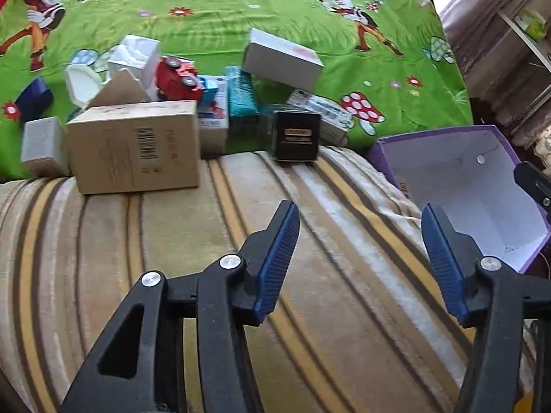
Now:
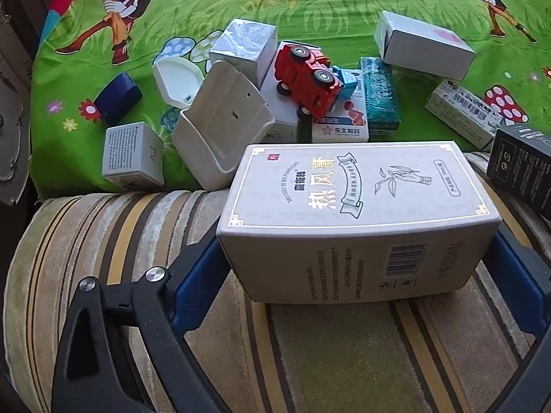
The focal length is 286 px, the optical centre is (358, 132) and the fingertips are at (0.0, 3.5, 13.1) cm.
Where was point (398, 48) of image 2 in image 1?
[254, 60]
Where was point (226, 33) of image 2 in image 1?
[121, 46]
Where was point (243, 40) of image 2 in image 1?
[134, 52]
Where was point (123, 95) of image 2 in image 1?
[38, 97]
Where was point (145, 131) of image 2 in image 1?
[55, 125]
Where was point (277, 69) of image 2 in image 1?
[157, 76]
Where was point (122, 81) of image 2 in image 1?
[38, 85]
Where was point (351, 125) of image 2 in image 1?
[213, 118]
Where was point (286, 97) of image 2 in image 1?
[163, 99]
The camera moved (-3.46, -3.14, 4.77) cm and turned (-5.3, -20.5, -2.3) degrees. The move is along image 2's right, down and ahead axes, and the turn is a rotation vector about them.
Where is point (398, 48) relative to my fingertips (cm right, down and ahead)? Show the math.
Same point in image 1: (254, 60)
Lens distortion: too large to triangulate
Depth by eye ≈ 24.9 cm
Right of the camera ≈ 3.6 cm
Down from the camera ≈ -7.6 cm
Offset = (right, down, depth) - fingertips = (3.6, -7.6, 24.9) - (0.0, 3.5, 13.1) = (3.6, -11.1, 11.8) cm
If I closed now, would that point be between the fingertips? no
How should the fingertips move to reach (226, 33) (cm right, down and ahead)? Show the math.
Same point in image 1: (121, 46)
Lens distortion: too large to triangulate
Depth by eye ≈ 19.5 cm
Right of the camera ≈ -10.2 cm
Down from the camera ≈ -7.7 cm
Offset = (right, down, depth) - fingertips = (-10.2, -7.7, 19.5) - (0.0, 3.5, 13.1) = (-10.2, -11.2, 6.4) cm
If I closed now, would that point be between the fingertips? no
